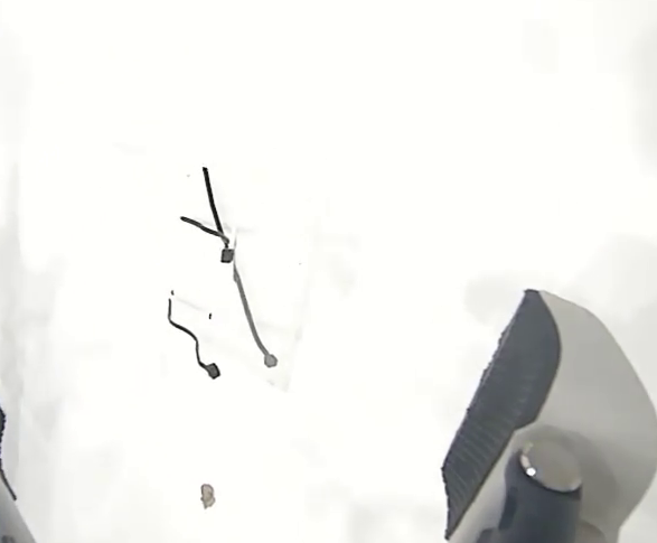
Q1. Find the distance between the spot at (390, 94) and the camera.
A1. around 19.2 cm

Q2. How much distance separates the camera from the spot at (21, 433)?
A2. around 42.2 cm

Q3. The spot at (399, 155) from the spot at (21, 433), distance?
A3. around 40.1 cm

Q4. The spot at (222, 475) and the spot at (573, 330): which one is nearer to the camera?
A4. the spot at (573, 330)

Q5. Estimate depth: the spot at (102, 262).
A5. around 32.3 cm

